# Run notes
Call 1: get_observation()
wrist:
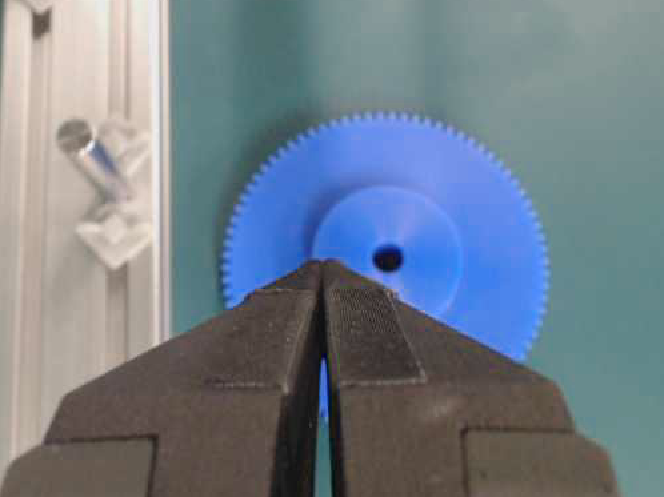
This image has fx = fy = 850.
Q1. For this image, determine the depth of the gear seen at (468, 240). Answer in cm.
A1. About 33.0 centimeters.

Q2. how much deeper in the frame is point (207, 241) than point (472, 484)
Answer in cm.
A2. About 26.2 centimeters.

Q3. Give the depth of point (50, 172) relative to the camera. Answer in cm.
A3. About 32.3 centimeters.

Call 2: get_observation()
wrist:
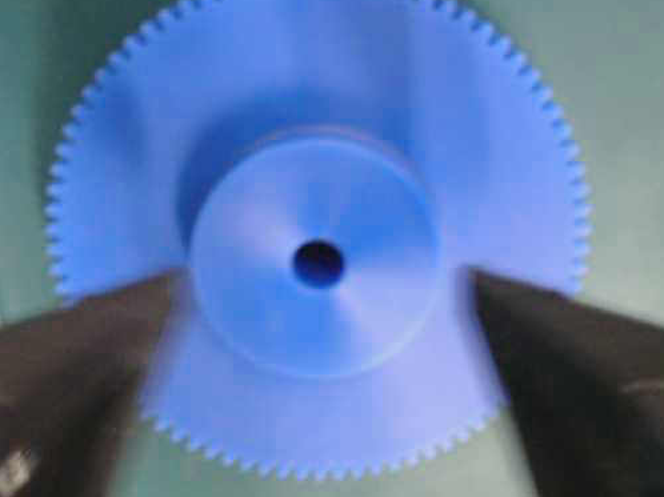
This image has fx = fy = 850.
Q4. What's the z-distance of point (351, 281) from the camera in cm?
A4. About 19.1 centimeters.

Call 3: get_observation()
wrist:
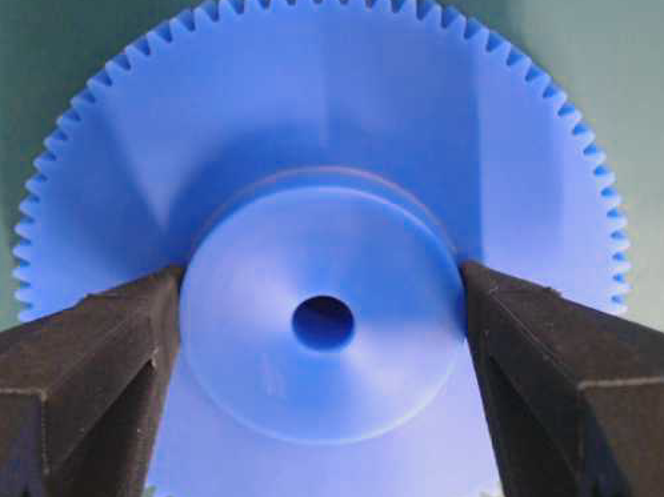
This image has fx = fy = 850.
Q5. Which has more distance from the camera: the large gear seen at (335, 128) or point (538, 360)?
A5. The large gear seen at (335, 128).

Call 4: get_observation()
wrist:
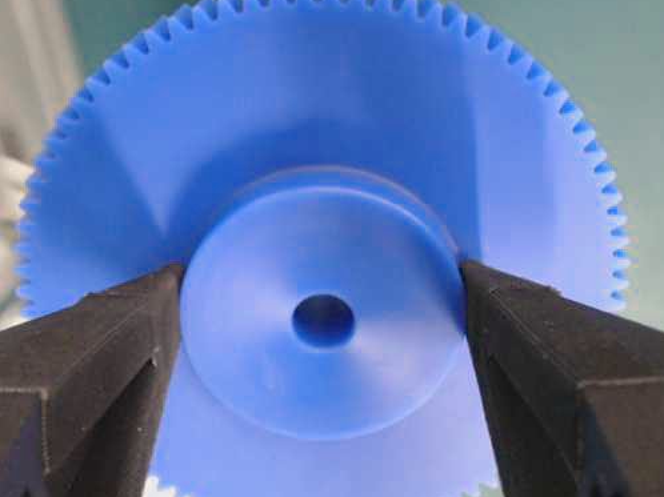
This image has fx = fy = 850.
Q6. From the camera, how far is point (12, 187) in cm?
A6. About 25.0 centimeters.

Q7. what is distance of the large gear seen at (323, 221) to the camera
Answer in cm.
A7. About 15.8 centimeters.

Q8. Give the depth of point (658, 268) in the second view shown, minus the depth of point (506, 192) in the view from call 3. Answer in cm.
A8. 4.7 centimeters.

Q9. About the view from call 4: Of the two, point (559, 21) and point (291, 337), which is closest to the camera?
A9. Point (291, 337).

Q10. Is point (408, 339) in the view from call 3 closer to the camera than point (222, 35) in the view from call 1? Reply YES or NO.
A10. YES.

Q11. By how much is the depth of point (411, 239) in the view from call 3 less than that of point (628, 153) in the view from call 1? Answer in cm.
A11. 19.3 centimeters.

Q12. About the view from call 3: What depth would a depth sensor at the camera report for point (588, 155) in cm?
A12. About 16.5 centimeters.

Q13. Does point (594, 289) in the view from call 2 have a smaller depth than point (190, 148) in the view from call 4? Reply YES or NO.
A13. NO.

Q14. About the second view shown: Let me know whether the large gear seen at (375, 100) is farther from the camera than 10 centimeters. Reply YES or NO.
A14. YES.

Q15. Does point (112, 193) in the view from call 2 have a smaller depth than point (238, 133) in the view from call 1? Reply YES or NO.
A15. YES.

